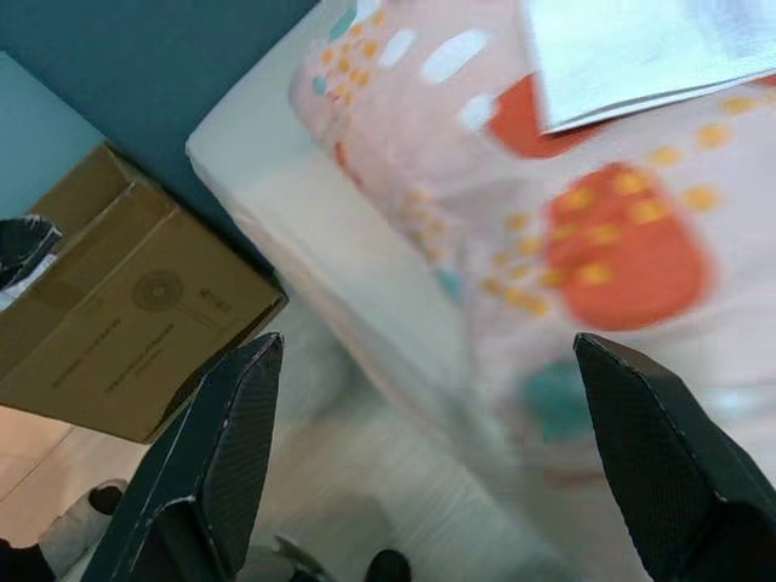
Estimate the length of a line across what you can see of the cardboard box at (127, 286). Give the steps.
Physical size ≈ 43.1 cm
Endpoints: (15, 407), (193, 217)
Apparent size = √((193 - 15)² + (407 - 217)²) = 260 px
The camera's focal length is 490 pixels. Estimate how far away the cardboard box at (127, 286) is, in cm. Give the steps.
Depth = focal length × physical size / apparent size = 490 × 43.1 / 260 = 81.2 cm
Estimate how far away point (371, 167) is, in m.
0.387
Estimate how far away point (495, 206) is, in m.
0.249
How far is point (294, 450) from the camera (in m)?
0.883
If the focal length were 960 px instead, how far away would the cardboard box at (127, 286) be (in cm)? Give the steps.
Depth = focal length × physical size / apparent size = 960 × 43.1 / 260 = 159.1 cm
